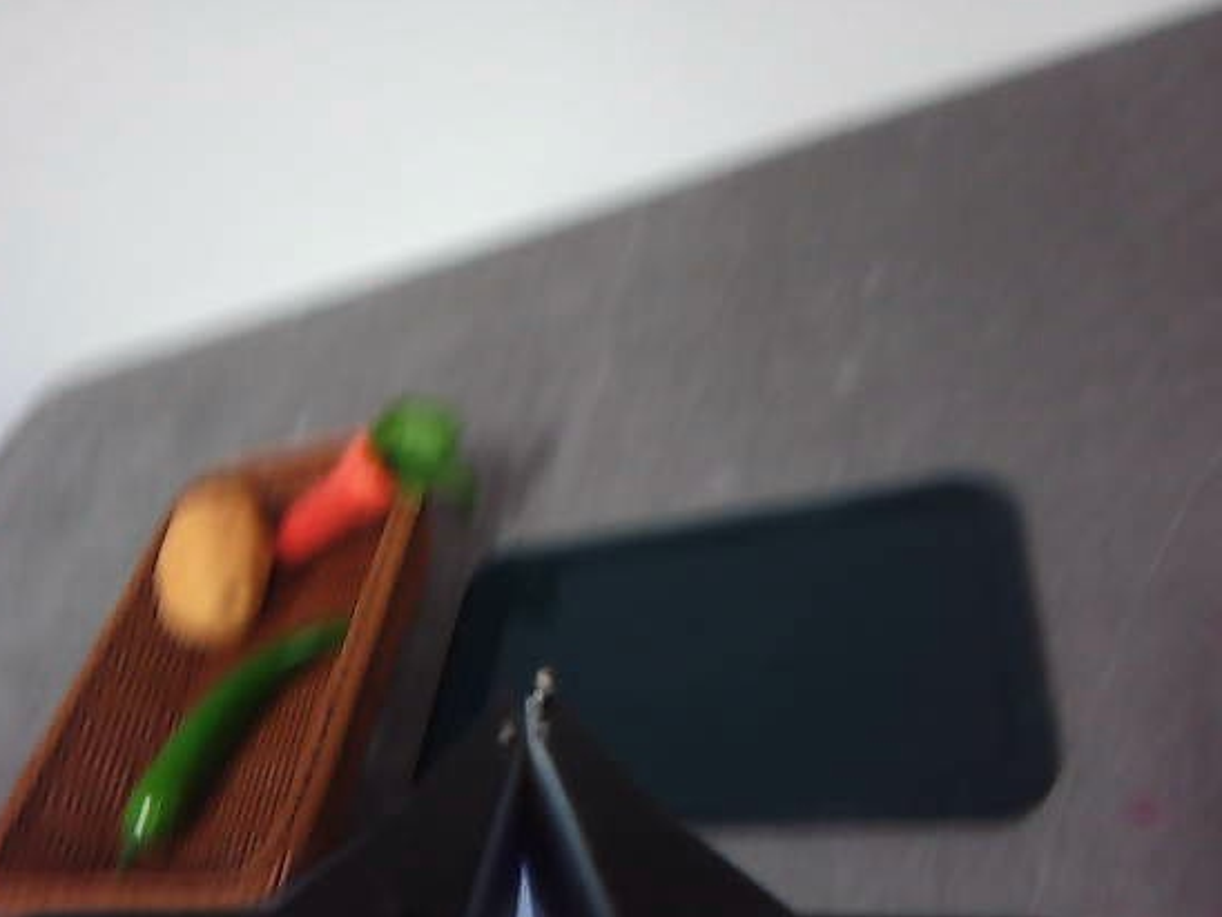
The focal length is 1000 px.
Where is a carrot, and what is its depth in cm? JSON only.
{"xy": [353, 496], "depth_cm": 53.7}
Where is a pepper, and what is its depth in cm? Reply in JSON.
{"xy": [204, 741], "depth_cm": 52.4}
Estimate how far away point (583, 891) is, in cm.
8.9
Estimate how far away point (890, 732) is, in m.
0.38
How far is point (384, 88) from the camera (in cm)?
72.9
